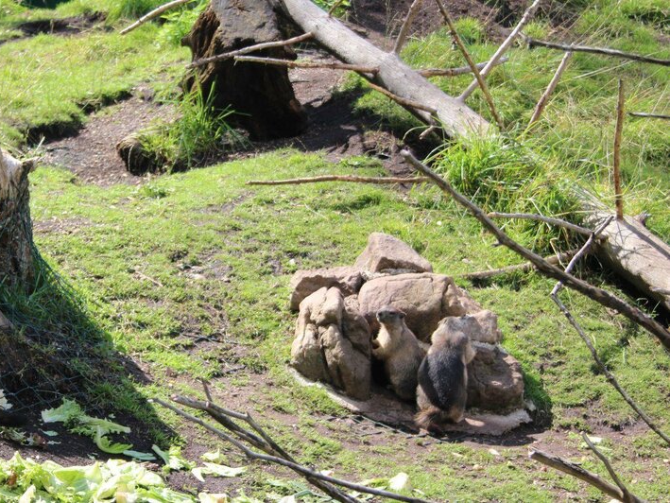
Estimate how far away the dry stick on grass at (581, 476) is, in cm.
332.4
